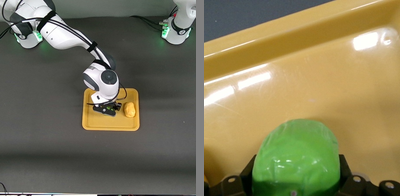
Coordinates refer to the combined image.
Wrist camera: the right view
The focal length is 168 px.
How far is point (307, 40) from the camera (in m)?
0.160
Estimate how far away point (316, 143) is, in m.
0.127
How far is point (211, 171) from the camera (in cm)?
17.9
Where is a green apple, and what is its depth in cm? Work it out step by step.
Position in the image: (296, 165)
Opposite edges: (254, 163), (339, 163)
Size in pixels = 339 - 254 = 85 px
True size ≈ 6.3 cm
Distance = focal length × true size / size in pixels = 168 × 6.3 / 85 = 12.5 cm
